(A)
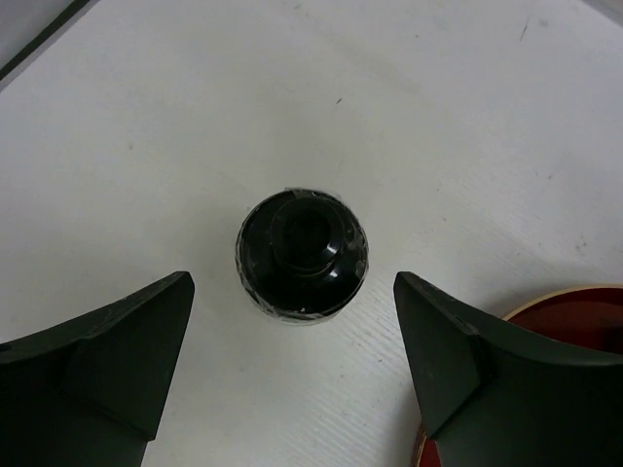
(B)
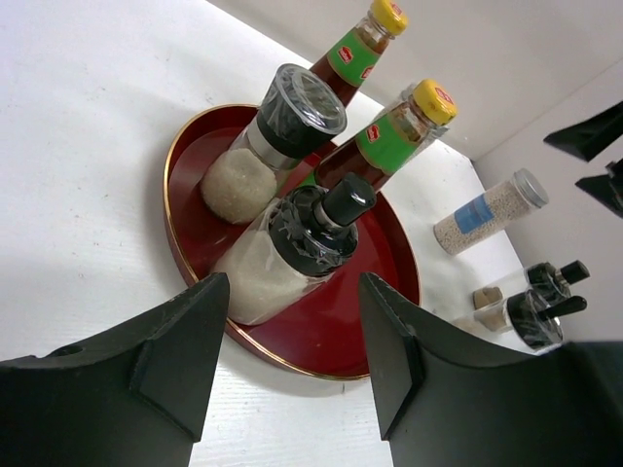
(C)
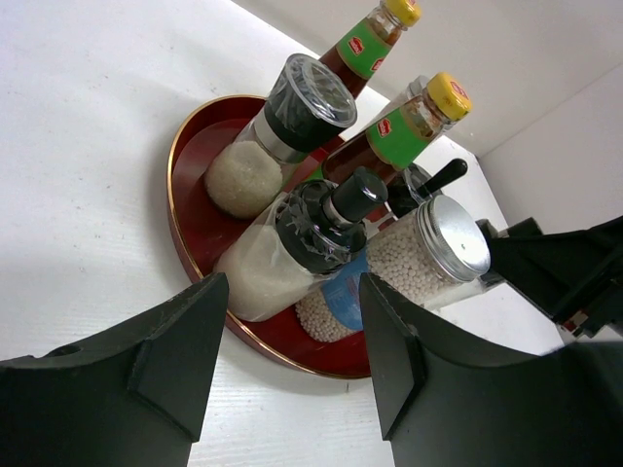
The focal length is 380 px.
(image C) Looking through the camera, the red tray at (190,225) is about 30.1 cm away.
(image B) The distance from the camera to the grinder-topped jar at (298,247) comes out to 22.4 cm.
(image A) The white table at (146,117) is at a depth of 28.3 cm.
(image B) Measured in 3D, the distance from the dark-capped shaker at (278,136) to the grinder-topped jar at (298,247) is 8.9 cm.
